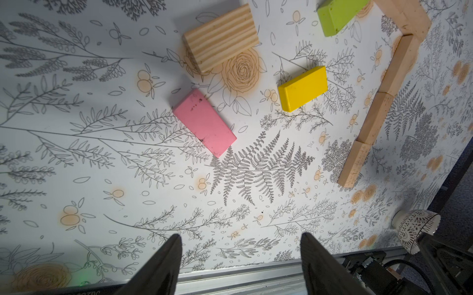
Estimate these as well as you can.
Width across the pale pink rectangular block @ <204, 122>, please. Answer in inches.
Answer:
1.1
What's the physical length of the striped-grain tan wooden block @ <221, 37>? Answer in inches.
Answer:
2.4
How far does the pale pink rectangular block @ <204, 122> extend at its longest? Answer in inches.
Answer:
2.4
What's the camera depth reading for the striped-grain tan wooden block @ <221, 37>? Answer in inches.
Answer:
5.3
